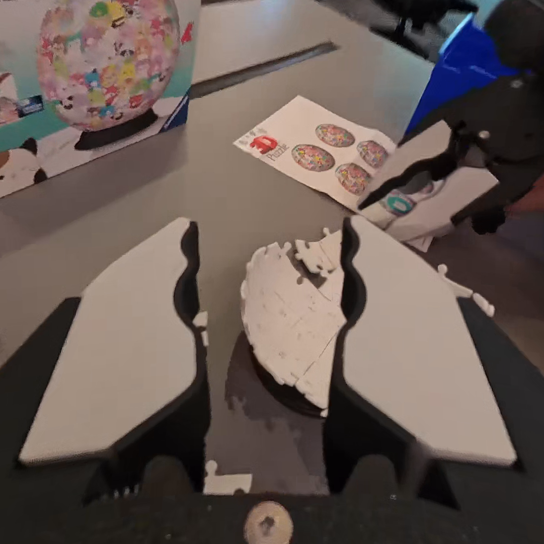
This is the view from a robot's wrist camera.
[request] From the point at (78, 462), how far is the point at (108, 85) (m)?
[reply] Around 0.297 meters, point to point.
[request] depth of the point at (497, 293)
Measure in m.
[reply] Estimated at 0.348 meters.
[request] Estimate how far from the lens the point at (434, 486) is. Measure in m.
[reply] 0.063 meters or so.
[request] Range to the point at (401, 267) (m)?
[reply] Maybe 0.101 meters.
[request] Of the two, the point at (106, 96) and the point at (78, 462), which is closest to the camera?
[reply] The point at (78, 462) is closest.
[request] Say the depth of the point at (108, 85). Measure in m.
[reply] The depth is 0.289 meters.
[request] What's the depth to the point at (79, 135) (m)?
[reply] It's about 0.297 meters away.
